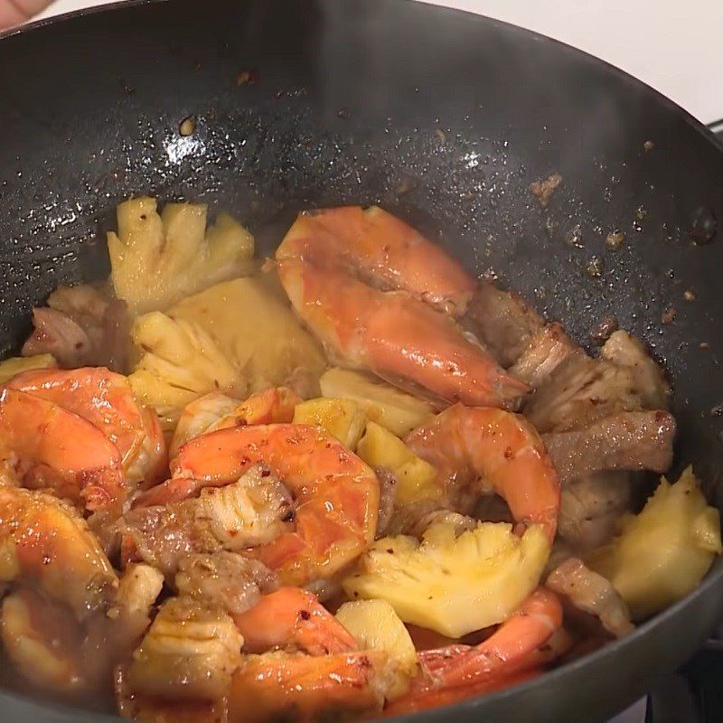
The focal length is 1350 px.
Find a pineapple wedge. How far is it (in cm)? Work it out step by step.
Position in the image: (452, 575)
Endpoints: (343, 586), (544, 566)
Size in the image = sqrt((544 - 343)^2 + (586 - 566)^2) = 202 px
Real size: about 4.8 cm
Depth = focal length * real size / size in the image = 1350 * 4.8 / 202 = 32.1 cm
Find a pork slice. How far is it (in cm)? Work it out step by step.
Position in the image: (614, 445)
Endpoints: (550, 456), (674, 434)
Size in the image = sqrt((674 - 550)^2 + (456 - 434)^2) = 126 px
Real size: about 3.2 cm
Depth = focal length * real size / size in the image = 1350 * 3.2 / 126 = 34.3 cm
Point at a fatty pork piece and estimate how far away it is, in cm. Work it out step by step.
Position in the image: (207, 521)
Endpoints: (117, 543), (290, 500)
Size in the image = sqrt((290 - 117)^2 + (543 - 500)^2) = 178 px
Real size: about 4.3 cm
Depth = focal length * real size / size in the image = 1350 * 4.3 / 178 = 32.6 cm
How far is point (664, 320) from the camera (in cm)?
37.2
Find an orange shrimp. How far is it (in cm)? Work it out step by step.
Position in the image: (388, 314)
Endpoints: (290, 230), (512, 402)
Size in the image = sqrt((512 - 290)^2 + (402 - 230)^2) = 281 px
Real size: about 8.0 cm
Depth = focal length * real size / size in the image = 1350 * 8.0 / 281 = 38.4 cm
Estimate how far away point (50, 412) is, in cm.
34.3
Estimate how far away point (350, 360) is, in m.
0.38
